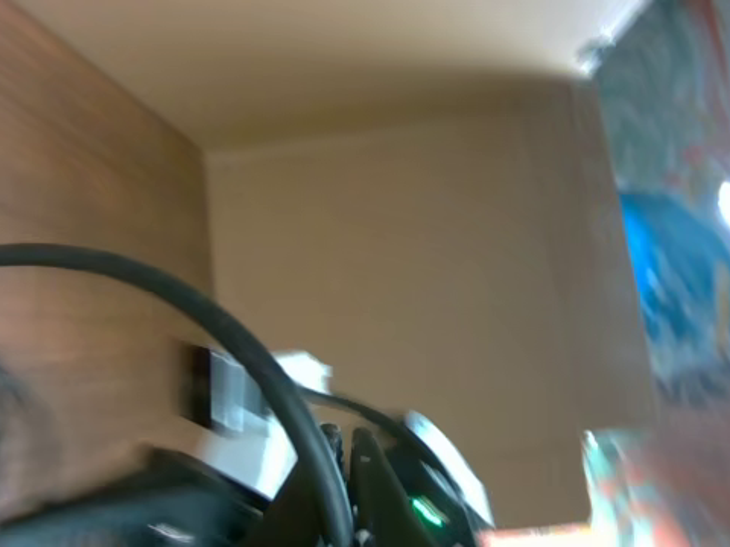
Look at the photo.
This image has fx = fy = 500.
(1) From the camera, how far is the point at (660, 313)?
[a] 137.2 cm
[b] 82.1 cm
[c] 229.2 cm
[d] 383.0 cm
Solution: c
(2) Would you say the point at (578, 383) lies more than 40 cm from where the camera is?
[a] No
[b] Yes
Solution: b
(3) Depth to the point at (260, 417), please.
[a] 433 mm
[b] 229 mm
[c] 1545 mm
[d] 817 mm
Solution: b
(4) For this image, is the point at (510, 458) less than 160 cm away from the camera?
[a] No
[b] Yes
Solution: b
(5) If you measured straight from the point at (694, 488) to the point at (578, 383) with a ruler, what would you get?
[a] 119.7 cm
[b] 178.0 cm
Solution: b
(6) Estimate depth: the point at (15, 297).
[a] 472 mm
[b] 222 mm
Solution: a
